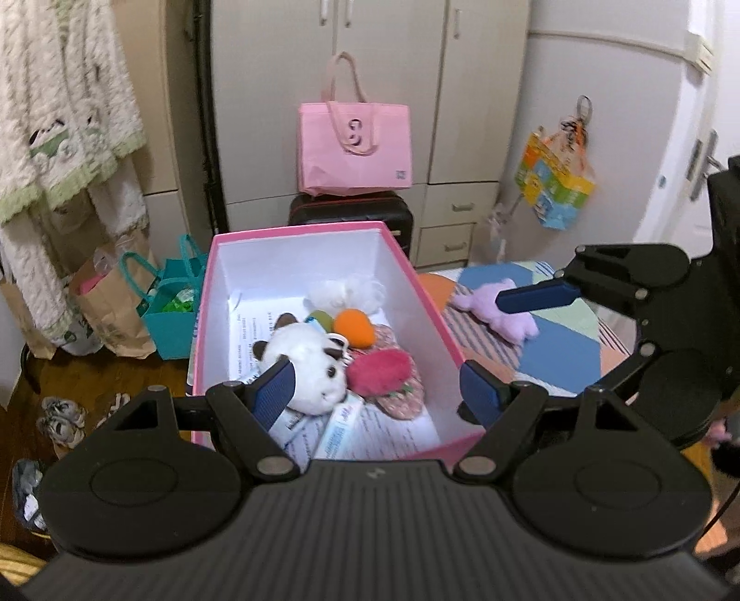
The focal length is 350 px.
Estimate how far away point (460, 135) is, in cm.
112.6
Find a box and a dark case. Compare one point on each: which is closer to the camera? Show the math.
Box: at (260, 272), depth ≈ 41.4 cm
Dark case: at (386, 207), depth ≈ 99.3 cm
Comparison: 41.4 < 99.3
Closer to the camera: box
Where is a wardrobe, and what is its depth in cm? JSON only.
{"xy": [448, 59], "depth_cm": 92.9}
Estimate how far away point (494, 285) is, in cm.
46.0
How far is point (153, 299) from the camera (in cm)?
87.1
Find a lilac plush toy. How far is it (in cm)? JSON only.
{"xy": [514, 328], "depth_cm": 40.5}
